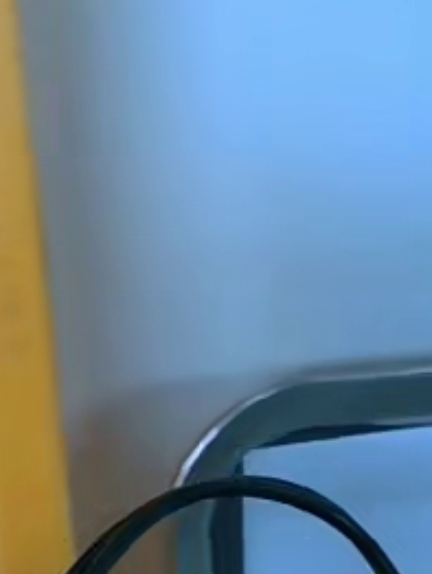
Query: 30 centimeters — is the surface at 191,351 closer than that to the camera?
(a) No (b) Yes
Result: (b) Yes
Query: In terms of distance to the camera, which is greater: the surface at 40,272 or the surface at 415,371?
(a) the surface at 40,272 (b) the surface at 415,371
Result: (b) the surface at 415,371
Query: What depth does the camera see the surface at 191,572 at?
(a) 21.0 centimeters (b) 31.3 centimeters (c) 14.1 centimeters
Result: (a) 21.0 centimeters
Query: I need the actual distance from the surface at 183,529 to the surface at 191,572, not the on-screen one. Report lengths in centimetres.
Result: 1.2 centimeters.
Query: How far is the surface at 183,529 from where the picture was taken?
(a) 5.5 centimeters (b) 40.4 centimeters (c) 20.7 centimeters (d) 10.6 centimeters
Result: (c) 20.7 centimeters
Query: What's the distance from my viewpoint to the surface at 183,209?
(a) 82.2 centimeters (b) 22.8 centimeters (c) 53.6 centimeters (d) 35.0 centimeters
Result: (b) 22.8 centimeters
